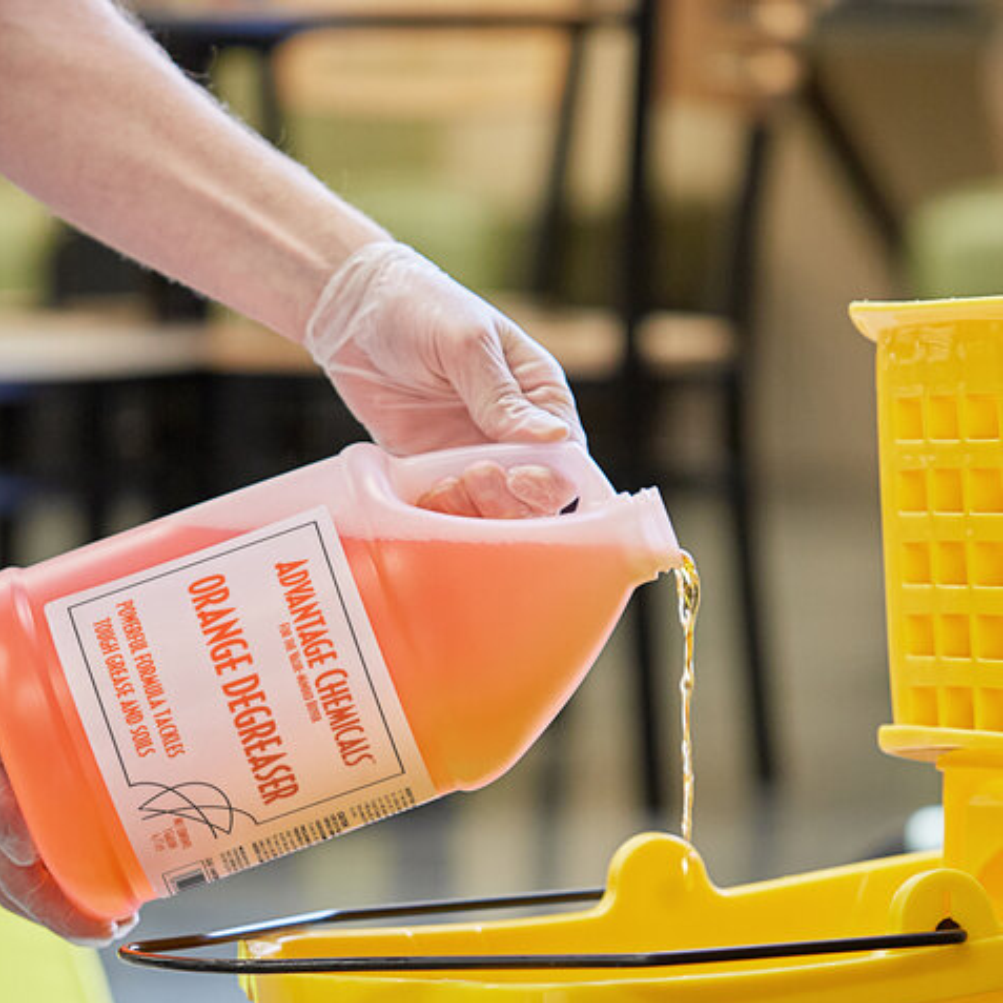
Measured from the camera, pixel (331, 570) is 1.26 m away.
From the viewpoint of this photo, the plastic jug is 1.26 m away.
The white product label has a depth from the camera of 1.26 m.
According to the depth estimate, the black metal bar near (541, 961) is 1.22 m from the camera.
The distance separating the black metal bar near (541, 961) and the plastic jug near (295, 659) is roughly 0.16 m.
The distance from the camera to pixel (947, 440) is 1.35 m.
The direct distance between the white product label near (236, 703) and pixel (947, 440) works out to 0.34 m.
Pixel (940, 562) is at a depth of 1.36 m.
